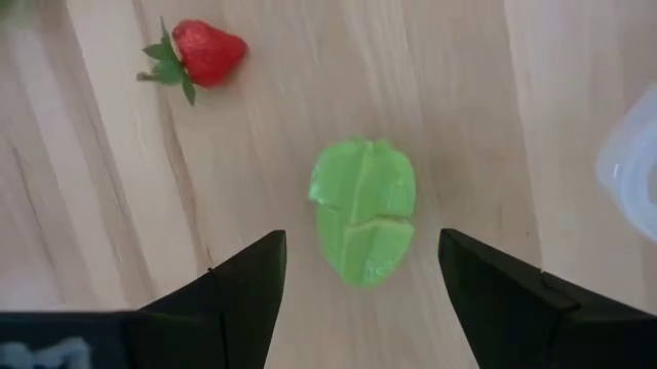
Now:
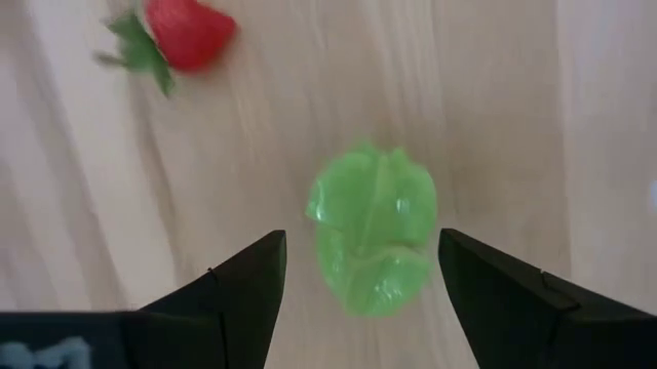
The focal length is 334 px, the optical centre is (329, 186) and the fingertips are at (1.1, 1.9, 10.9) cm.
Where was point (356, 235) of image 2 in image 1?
[348, 210]
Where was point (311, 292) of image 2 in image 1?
[312, 267]
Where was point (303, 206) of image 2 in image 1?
[304, 193]
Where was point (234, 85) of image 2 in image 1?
[245, 95]
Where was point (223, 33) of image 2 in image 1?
[235, 53]
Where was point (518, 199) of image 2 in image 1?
[488, 183]
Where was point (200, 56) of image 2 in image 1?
[217, 73]
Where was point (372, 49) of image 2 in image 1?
[358, 59]
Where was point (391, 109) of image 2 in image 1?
[376, 108]
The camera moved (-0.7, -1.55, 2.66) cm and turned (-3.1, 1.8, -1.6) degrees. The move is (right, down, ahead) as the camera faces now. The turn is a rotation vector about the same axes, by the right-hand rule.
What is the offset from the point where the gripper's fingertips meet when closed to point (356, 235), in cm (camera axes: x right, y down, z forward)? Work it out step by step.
In image 1: (348, 210)
Lens distortion: small
Corrected for the turn = (348, 210) rotated by (3.1, -1.8, 1.6) degrees = (337, 192)
Parallax in y = 192 - 235 = -43 px
Pixels from centre = 192 - 186 = 6 px
Depth = (focal length * move down - pixels from centre * move ahead) / parallax = (334 * (-1.55) - 6 * 2.66) / (-43) = (-517.7 - 15.96) / (-43) = -533.66 / (-43) = 12.4 cm
Right of the camera = (x - centre x) * depth / focal length = (356 - 329) * 12.4 / 334 = 1.0 cm
Down from the camera = (y - centre y) * depth / focal length = (235 - 186) * 12.4 / 334 = 1.8 cm
Offset = (right, down, depth) - fingertips = (1.0, 1.8, 12.4) - (1.1, 1.9, 10.9) = (-0.1, -0.1, 1.5) cm
Would closing now pinch that exact spot? maybe
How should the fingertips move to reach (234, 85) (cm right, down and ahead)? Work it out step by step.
In image 1: (245, 95)
Lens distortion: small
Corrected for the turn = (245, 95) rotated by (3.1, -1.8, 1.6) degrees = (235, 72)
Parallax in y = 72 - 85 = -13 px
Pixels from centre = 72 - 186 = -114 px
Depth = (focal length * move down - pixels from centre * move ahead) / parallax = (334 * (-1.55) - (-114) * 2.66) / (-13) = (-517.7 - (-303.24)) / (-13) = -214.46 / (-13) = 16.5 cm
Right of the camera = (x - centre x) * depth / focal length = (234 - 329) * 16.5 / 334 = -4.7 cm
Down from the camera = (y - centre y) * depth / focal length = (85 - 186) * 16.5 / 334 = -5.0 cm
Offset = (right, down, depth) - fingertips = (-4.7, -5.0, 16.5) - (1.1, 1.9, 10.9) = (-5.8, -6.9, 5.6) cm
Would closing now pinch that exact spot? no
